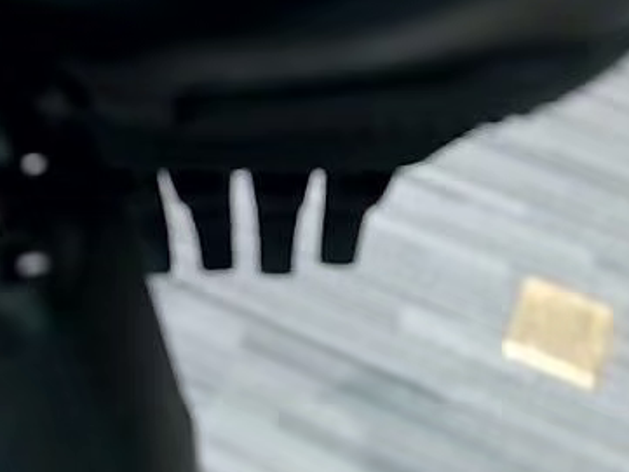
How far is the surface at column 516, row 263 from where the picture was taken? 69.6 centimetres
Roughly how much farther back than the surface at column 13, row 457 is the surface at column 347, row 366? 55.1 centimetres
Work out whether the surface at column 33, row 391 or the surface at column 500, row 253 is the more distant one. the surface at column 500, row 253
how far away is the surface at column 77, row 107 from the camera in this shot 6.2 centimetres
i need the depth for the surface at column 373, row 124 6.5 centimetres
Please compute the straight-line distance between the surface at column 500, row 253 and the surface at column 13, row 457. 69.1 centimetres
